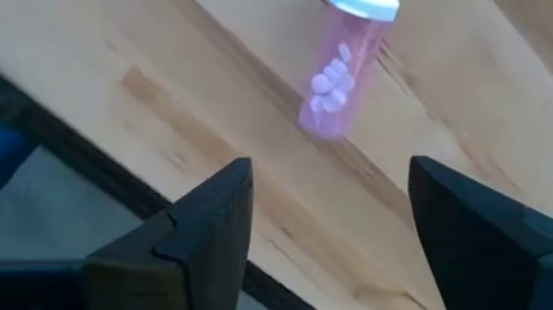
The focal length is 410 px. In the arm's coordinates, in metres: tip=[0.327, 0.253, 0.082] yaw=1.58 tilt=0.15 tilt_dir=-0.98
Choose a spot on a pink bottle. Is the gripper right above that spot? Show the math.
Pink bottle: pixel (337, 65)
Spot straight below the gripper: (344, 70)
Gap right in the picture ≈ -0.003 m
Gap up in the picture ≈ 0.001 m
Picture right, in the arm's axes = (cos(yaw), sin(yaw)) = (cos(1.58), sin(1.58)) = (-0.009, 1.000)
Picture up, in the arm's axes = (-sin(yaw), cos(yaw)) = (-1.000, -0.009)
Move = gap right × picture right + gap up × picture up = -0.003 × (-0.009, 1.000) + 0.001 × (-1.000, -0.009) = (-0.001, -0.003) m
Target = tip + move = (0.327, 0.253) + (-0.001, -0.003) = (0.326, 0.250) m
Distance to move = √((-0.001)² + (-0.003)²) = 0.003 m
Lined up (within 0.02 m)? 0.003 < 0.02, so yes
